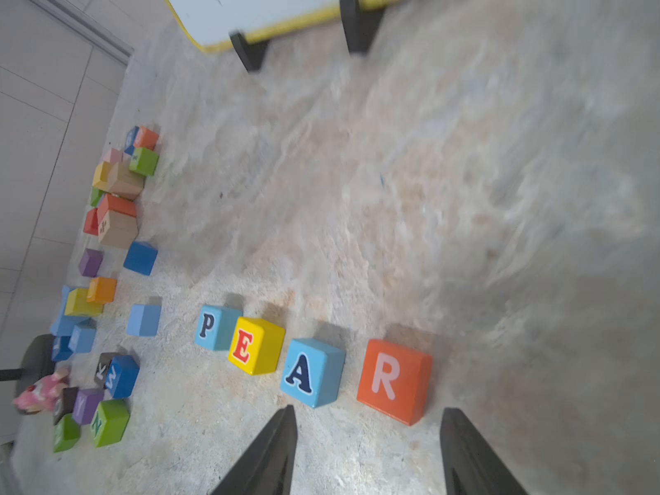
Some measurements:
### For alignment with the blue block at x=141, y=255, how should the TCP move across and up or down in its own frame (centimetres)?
left 26; down 5

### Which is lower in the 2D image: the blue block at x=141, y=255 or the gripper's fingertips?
the gripper's fingertips

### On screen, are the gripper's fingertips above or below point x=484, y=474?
above

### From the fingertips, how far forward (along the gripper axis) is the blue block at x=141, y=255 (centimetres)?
22

